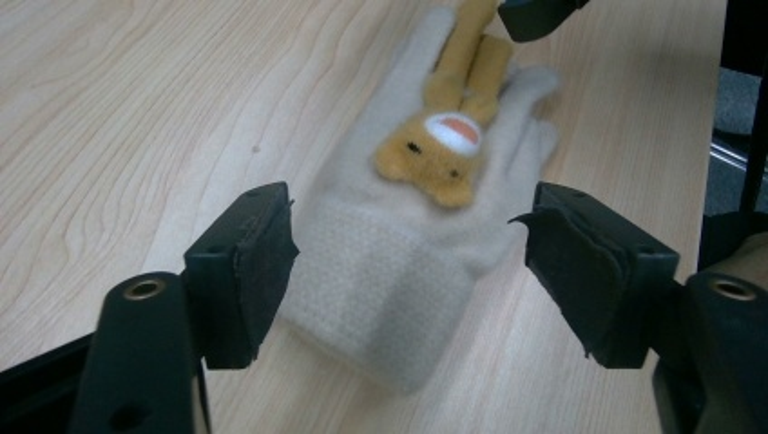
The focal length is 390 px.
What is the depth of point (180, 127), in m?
0.205
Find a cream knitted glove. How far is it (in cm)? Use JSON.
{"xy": [395, 257], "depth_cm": 14.5}
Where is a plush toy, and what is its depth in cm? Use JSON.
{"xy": [428, 156], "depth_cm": 14.8}
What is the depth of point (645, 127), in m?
0.240
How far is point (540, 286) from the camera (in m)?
0.191
